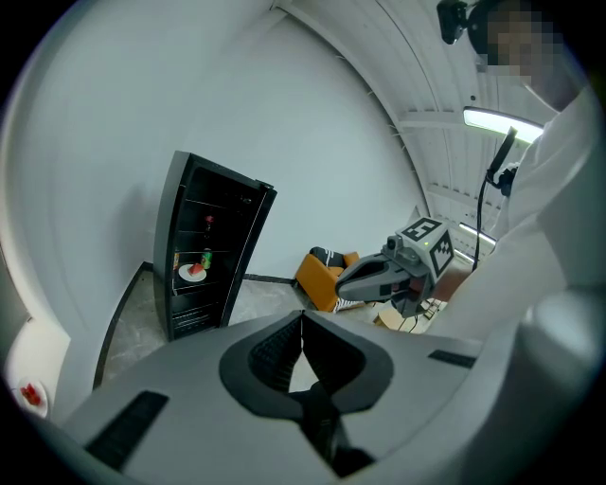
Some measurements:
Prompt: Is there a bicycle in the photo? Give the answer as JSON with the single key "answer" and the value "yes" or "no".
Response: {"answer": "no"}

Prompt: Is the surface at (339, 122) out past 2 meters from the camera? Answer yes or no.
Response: No.

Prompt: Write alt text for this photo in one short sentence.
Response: A fisheye view past a gripper into a pale-walled room with a tall black shelved unit and an orange chair.

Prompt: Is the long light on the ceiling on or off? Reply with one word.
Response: On

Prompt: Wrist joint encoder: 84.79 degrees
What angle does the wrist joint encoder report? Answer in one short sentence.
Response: The wrist joint encoder reports 84.79 degrees.

